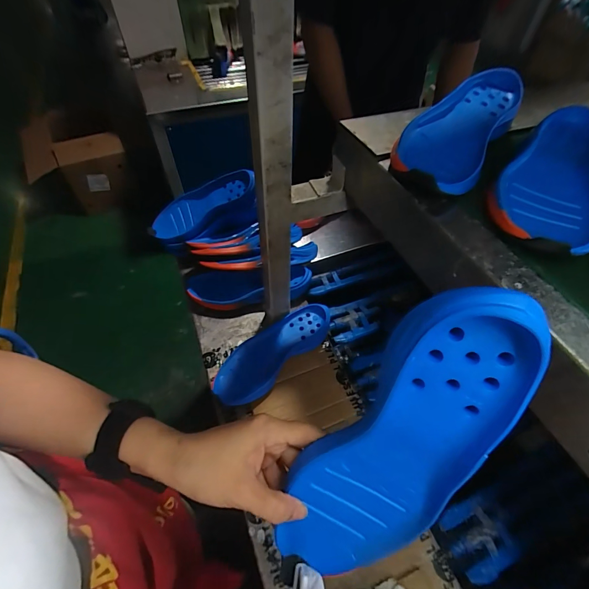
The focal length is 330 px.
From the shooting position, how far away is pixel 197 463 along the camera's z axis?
0.258 metres

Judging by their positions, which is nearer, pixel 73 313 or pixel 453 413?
pixel 453 413

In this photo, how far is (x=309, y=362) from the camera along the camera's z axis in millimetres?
635

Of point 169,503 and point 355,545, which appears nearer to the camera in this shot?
point 355,545

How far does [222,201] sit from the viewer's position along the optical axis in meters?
0.752

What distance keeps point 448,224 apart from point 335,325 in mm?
450

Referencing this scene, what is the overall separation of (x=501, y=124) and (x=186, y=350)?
1.428 m

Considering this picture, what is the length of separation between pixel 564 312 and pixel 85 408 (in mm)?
393

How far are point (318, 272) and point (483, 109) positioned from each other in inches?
19.25

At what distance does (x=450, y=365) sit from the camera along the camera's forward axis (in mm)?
202

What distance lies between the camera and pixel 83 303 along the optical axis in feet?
5.645

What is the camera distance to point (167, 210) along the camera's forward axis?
0.773m

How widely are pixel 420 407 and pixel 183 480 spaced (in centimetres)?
18.0

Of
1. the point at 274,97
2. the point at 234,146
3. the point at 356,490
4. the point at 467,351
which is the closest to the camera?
the point at 467,351

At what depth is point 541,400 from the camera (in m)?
0.274

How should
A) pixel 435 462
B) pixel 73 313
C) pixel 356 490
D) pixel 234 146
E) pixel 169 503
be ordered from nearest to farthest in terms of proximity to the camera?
1. pixel 435 462
2. pixel 356 490
3. pixel 169 503
4. pixel 234 146
5. pixel 73 313

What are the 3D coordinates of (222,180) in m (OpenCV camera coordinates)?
(-0.162, -0.258, 0.749)

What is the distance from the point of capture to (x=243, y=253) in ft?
2.250

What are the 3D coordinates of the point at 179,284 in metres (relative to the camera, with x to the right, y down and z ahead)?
(-0.568, -0.051, 1.666)

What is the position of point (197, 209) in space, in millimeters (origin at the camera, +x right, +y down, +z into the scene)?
(-224, -198, 775)

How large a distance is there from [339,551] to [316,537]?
2.1 centimetres

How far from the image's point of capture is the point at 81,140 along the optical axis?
75.56 inches

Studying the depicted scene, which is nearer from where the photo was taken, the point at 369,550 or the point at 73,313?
the point at 369,550
